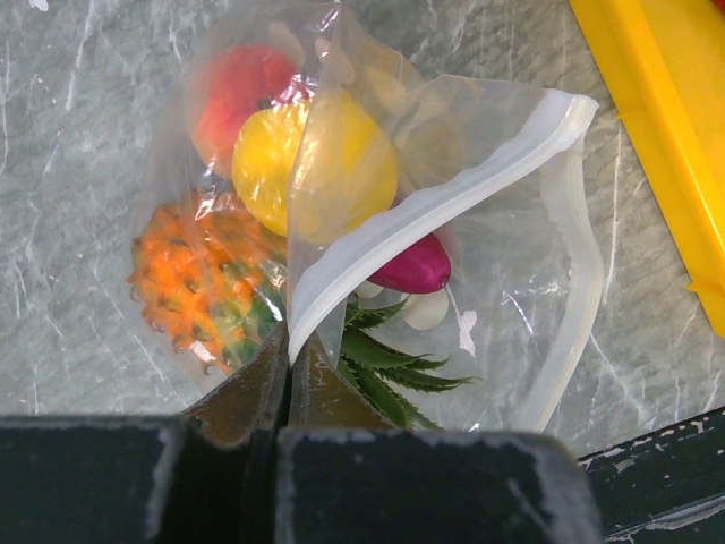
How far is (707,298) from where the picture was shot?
0.34 metres

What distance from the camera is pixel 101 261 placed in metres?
0.33

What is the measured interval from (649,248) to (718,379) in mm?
110

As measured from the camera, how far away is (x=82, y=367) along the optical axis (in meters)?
0.33

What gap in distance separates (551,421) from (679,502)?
0.378ft

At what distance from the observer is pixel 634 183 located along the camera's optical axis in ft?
1.13

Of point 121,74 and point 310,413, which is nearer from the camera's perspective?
point 310,413

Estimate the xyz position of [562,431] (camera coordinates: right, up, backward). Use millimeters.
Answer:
(144, -115, -366)

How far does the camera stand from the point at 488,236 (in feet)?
1.09

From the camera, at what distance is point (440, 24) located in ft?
1.05

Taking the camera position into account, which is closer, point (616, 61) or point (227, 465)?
point (227, 465)

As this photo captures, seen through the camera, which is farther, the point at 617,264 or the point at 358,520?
the point at 617,264

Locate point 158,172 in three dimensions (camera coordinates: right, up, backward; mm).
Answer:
(-137, 66, -316)

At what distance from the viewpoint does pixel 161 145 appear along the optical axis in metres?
0.31

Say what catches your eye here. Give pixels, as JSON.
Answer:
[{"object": "purple eggplant", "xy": [411, 268]}, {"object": "orange pineapple", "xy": [190, 285]}, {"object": "yellow lemon", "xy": [316, 160]}, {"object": "clear zip-top bag", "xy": [475, 193]}]

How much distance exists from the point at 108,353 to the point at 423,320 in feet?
0.74

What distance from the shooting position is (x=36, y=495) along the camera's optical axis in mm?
29

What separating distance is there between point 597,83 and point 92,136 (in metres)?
0.34
